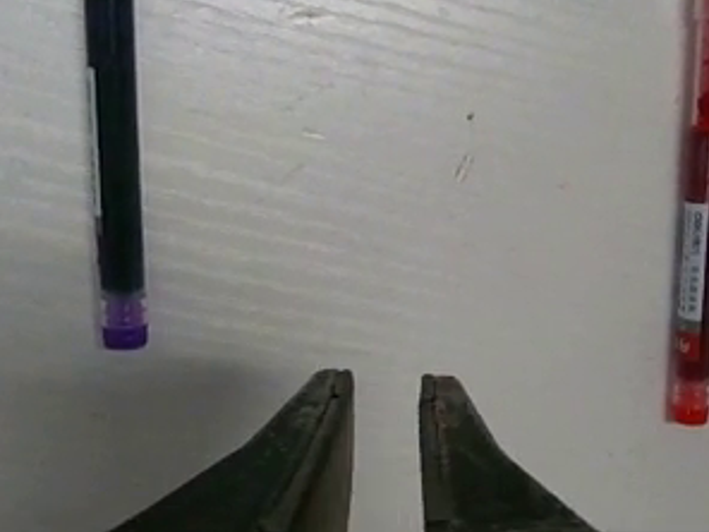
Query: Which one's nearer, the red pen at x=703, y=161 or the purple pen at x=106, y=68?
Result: purple pen
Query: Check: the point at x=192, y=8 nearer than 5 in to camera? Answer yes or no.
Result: No
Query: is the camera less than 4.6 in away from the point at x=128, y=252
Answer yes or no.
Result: No
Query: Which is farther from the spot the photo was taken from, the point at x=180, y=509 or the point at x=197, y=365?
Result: point at x=197, y=365
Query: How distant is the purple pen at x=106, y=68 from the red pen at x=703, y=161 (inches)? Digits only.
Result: 5.5
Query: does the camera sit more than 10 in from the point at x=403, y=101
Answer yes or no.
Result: No
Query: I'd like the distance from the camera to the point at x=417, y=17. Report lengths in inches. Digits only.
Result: 8.2
